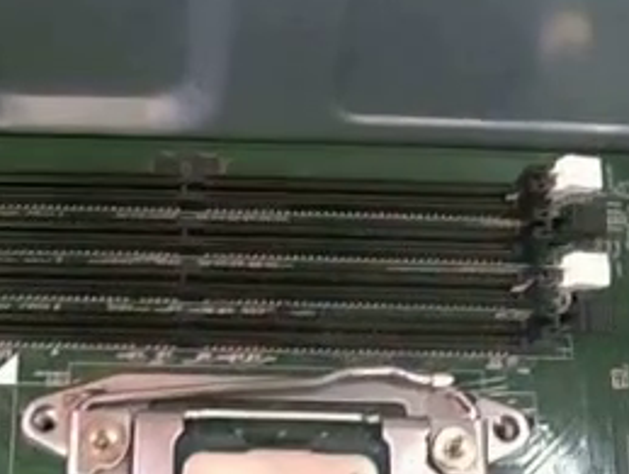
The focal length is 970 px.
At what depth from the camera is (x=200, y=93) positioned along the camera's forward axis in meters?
0.202

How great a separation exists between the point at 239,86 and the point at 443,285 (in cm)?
5.9

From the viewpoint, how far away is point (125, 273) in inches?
7.77

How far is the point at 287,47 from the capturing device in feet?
0.611

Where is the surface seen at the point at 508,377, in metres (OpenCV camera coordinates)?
(0.040, 0.030, 0.204)

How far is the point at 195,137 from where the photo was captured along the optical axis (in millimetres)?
215

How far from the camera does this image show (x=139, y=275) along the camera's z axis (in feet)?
0.650

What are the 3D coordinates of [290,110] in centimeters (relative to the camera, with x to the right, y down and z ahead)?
(-0.6, -2.6, 20.7)

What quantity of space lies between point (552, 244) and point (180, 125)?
0.269ft

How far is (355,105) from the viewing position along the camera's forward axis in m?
0.208

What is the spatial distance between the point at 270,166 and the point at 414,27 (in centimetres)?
4.7

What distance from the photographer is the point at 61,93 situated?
20.2 cm

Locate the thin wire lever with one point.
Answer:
[270,385]

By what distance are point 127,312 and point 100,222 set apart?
0.020 m

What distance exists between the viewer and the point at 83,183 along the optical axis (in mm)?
204
